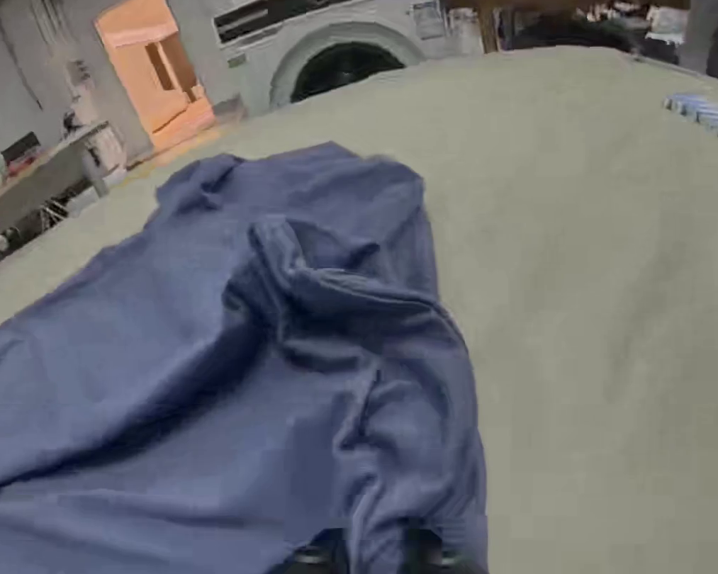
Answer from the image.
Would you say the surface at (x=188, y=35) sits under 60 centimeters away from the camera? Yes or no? no
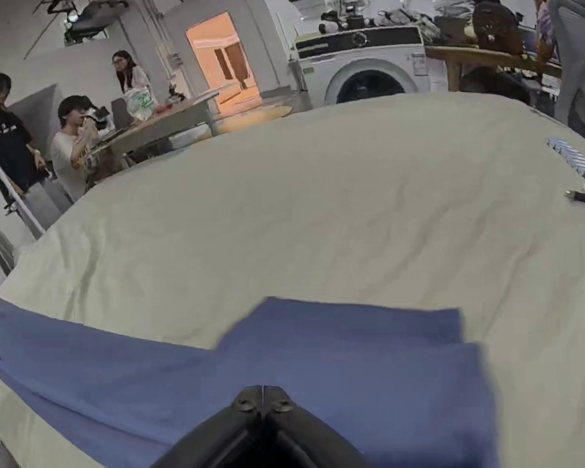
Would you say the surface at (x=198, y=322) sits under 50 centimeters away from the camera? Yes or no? yes
